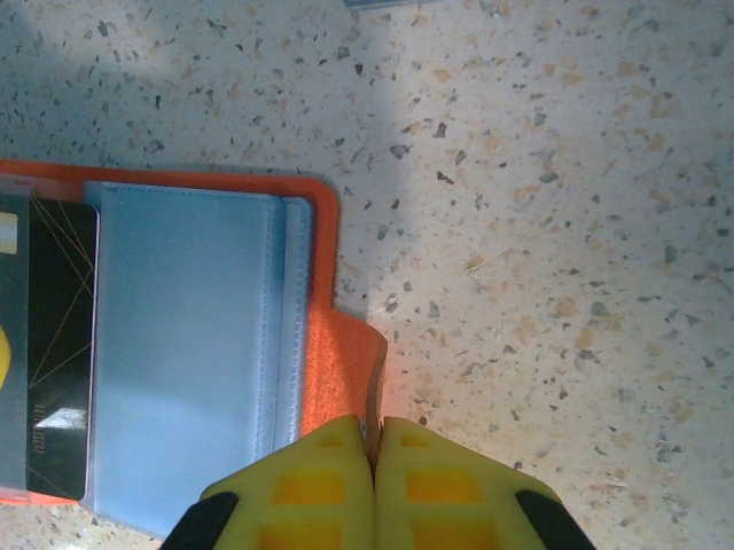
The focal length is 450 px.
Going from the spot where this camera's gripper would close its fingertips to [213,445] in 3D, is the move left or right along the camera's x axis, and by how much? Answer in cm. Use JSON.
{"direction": "left", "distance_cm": 4.1}

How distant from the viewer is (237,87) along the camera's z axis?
0.113 m

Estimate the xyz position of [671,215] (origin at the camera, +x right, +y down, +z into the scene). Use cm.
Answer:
(5.6, -1.2, 8.2)

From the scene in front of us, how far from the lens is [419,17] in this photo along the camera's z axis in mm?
95

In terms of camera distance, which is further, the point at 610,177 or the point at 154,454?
the point at 154,454

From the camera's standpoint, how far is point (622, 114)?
84mm

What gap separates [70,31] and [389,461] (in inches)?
5.93

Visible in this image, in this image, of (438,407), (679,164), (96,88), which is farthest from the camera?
(96,88)

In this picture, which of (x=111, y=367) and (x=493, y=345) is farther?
(x=111, y=367)

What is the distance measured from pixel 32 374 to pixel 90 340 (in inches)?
0.82

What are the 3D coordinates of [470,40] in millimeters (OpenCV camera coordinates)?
(21, -49, 92)

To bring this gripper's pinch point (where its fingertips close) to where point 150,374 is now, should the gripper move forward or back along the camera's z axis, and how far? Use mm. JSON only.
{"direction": "forward", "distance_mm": 23}

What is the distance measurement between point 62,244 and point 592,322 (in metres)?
0.131

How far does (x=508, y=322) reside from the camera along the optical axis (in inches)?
3.71

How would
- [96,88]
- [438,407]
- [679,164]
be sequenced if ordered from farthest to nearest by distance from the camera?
[96,88], [438,407], [679,164]

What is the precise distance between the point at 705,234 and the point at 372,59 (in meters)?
0.076

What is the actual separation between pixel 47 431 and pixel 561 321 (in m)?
0.138

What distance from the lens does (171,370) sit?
11.5cm

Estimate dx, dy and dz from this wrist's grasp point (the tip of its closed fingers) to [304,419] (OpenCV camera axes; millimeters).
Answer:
(-17, 0, 17)

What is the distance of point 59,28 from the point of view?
13.4cm

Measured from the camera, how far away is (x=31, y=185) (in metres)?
0.122

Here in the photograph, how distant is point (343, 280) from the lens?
0.351 ft

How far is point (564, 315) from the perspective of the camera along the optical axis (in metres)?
0.090

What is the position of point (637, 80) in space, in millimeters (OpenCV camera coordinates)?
(50, -37, 82)

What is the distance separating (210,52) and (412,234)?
0.072m

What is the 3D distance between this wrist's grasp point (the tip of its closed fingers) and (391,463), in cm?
2.2

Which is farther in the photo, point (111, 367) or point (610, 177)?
point (111, 367)
